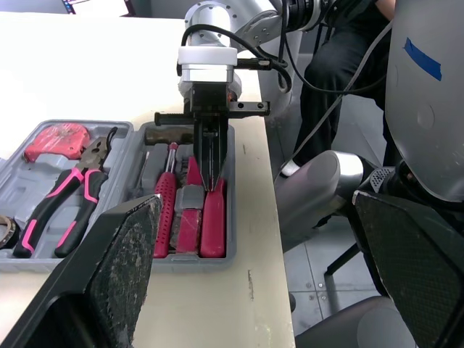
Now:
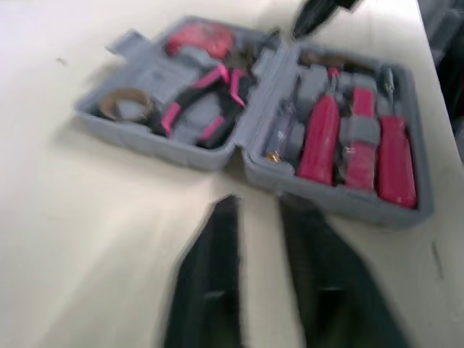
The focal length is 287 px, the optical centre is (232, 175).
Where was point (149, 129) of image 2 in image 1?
[11, 251]
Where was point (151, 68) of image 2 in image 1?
[12, 185]
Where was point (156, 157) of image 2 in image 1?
[23, 273]
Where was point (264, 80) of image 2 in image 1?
[111, 173]
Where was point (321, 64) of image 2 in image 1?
[163, 142]
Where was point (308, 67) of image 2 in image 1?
[153, 146]
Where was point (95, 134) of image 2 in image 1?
out of view
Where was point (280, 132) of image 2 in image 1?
hidden
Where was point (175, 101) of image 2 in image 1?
[33, 216]
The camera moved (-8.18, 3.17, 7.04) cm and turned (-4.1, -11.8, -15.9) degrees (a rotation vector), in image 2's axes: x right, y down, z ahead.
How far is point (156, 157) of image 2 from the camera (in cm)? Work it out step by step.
Same point in image 1: (23, 273)
Lens distortion: small
With the camera's turn undone = (23, 273) rotated by (4.1, 11.8, 15.9) degrees = (91, 196)
Disparity in x = 91 - 156 = -65 px
Pixels from centre = 91 - 232 = -141 px
Depth = (focal length * move right - pixels from centre * move ahead) / disparity = (287 * (-8.18) - (-141) * 7.04) / (-65) = (-2347.66 - (-992.64)) / (-65) = -1355.02 / (-65) = 20.8 cm
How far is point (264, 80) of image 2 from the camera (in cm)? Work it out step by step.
Same point in image 1: (111, 173)
Lens distortion: small
With the camera's turn undone = (111, 173) rotated by (4.1, 11.8, 15.9) degrees = (182, 130)
Disparity in x = 182 - 264 = -82 px
Pixels from centre = 182 - 232 = -50 px
Depth = (focal length * move right - pixels from centre * move ahead) / disparity = (287 * (-8.18) - (-50) * 7.04) / (-82) = (-2347.66 - (-352)) / (-82) = -1995.66 / (-82) = 24.3 cm
